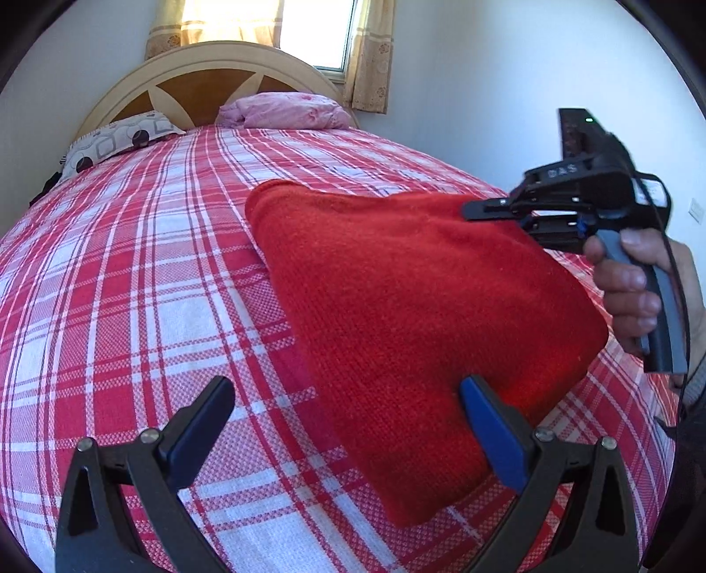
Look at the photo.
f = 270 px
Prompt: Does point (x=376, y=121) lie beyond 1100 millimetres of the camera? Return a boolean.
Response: True

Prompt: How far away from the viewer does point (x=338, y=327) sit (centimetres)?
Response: About 11.1 centimetres

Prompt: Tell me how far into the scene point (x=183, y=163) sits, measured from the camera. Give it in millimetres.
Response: About 452 millimetres

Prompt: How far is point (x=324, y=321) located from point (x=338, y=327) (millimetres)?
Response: About 7 millimetres

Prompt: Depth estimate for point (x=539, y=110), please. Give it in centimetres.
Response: About 74.5 centimetres

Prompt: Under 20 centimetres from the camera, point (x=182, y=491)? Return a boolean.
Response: True

